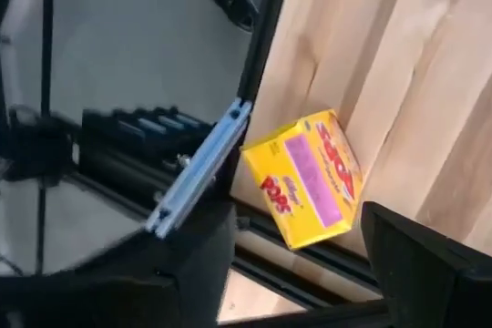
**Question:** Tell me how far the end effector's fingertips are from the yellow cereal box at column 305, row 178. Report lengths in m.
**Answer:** 0.062m

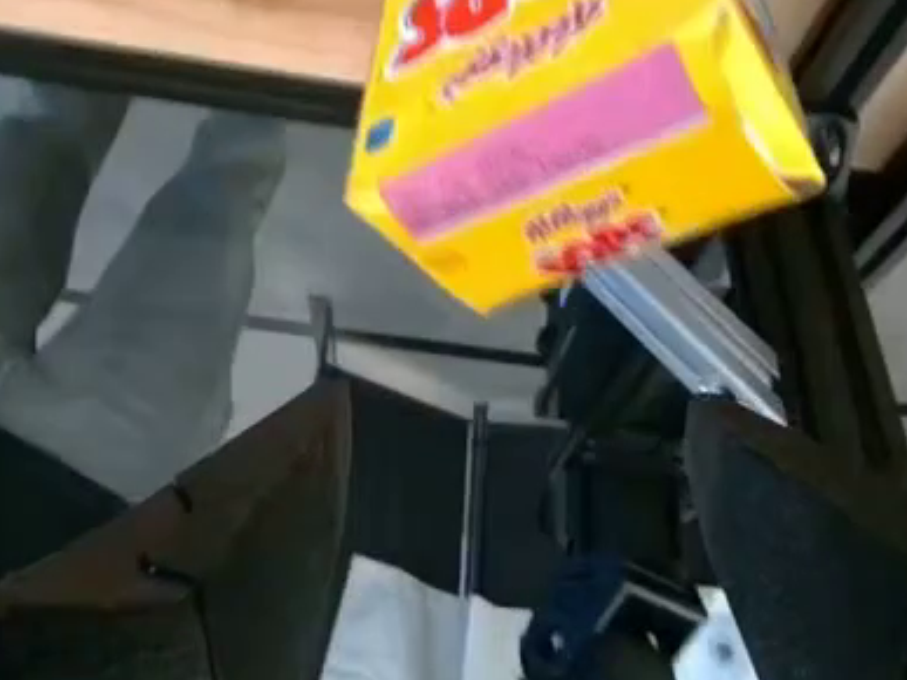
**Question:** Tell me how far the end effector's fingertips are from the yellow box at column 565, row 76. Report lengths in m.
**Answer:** 0.055m

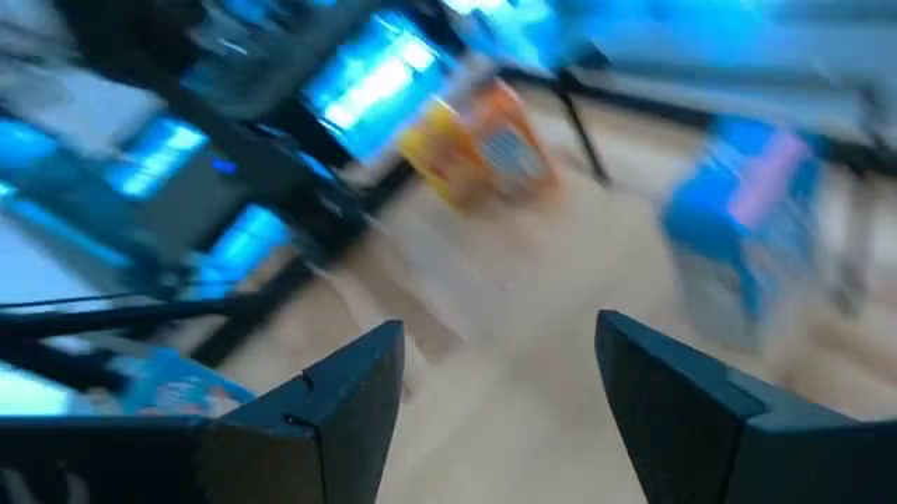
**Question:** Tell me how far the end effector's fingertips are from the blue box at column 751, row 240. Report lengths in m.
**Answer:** 0.161m

